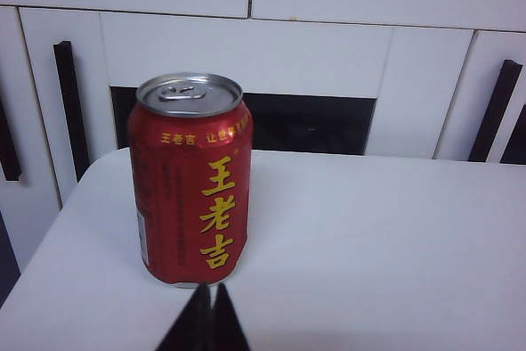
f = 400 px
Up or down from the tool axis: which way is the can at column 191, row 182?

Down

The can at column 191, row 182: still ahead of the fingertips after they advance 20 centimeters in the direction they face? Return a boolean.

False

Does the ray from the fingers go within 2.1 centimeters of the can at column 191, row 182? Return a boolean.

False

